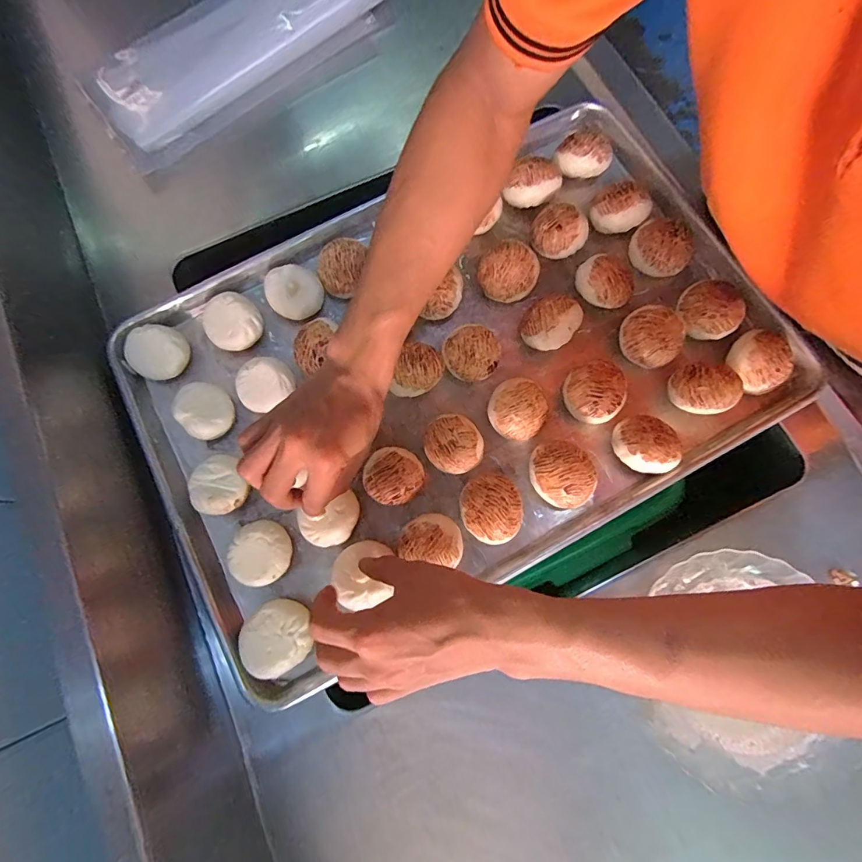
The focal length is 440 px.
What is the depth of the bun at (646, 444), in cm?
40.0
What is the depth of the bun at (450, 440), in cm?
40.5
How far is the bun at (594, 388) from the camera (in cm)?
41.3
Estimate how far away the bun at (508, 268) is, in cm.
44.5
